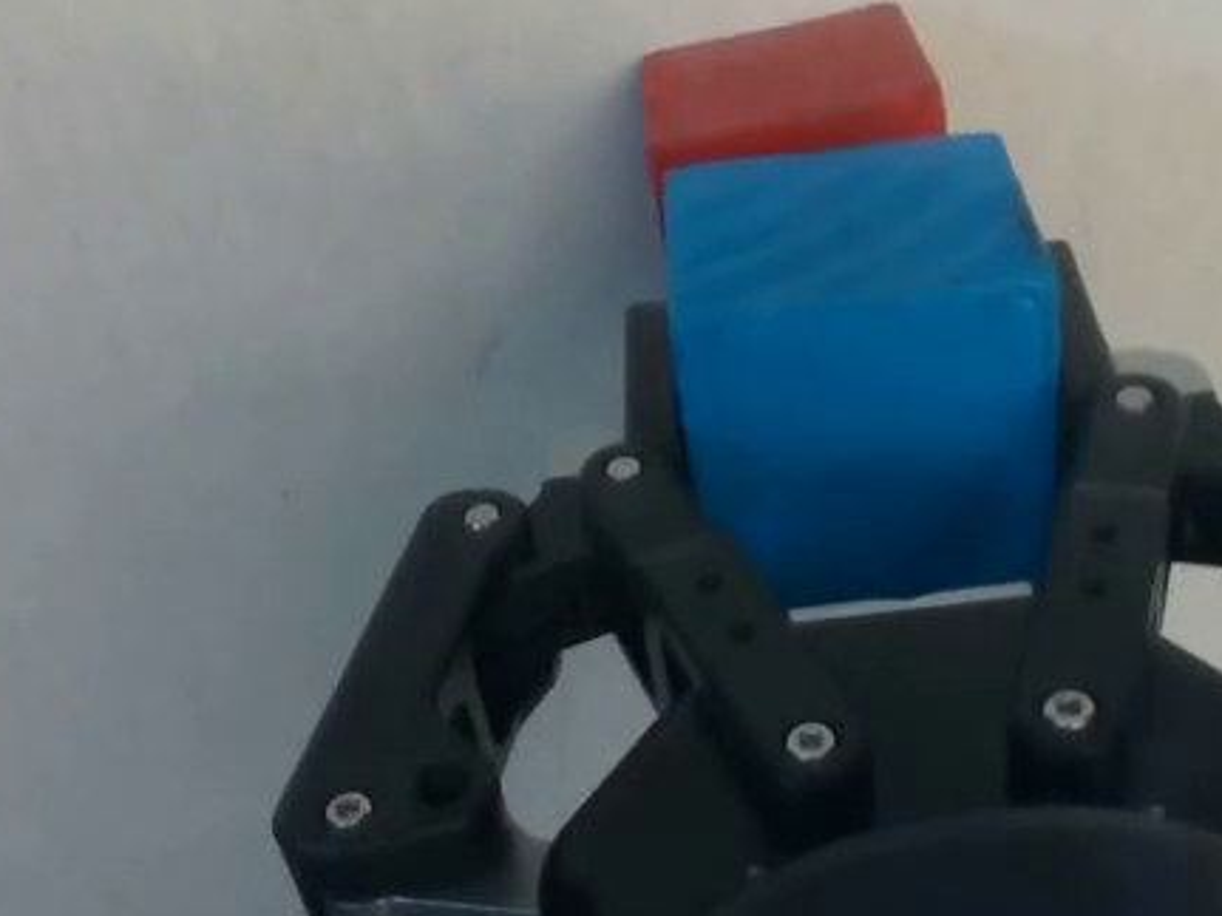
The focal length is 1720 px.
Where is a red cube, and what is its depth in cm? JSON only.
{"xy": [789, 83], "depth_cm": 29.1}
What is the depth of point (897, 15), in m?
0.308
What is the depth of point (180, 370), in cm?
35.3
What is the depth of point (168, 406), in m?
0.357
